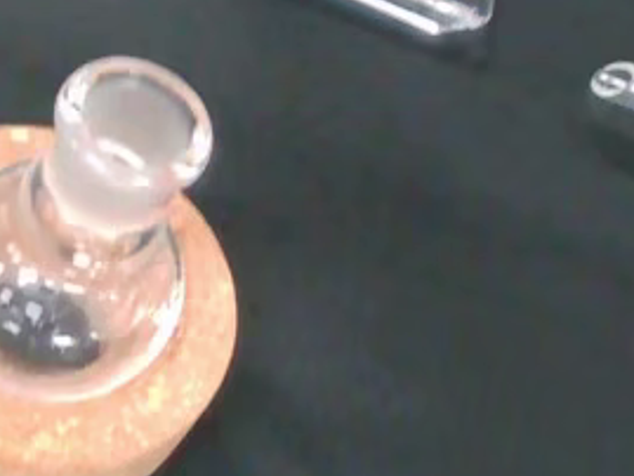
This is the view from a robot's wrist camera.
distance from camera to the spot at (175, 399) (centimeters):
29.2
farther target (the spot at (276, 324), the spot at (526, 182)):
spot at (526, 182)
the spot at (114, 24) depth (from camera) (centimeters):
37.0
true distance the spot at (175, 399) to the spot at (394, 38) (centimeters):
15.3
